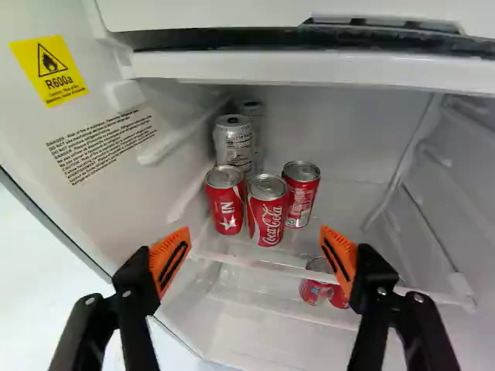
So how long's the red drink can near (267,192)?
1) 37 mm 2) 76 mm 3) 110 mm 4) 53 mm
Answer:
3
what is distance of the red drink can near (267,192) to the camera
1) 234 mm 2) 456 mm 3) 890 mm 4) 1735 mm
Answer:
1
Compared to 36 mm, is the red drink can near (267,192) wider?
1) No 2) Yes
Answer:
2
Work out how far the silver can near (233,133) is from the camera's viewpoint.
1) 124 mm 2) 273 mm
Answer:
2
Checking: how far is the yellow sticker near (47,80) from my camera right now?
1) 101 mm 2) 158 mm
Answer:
1
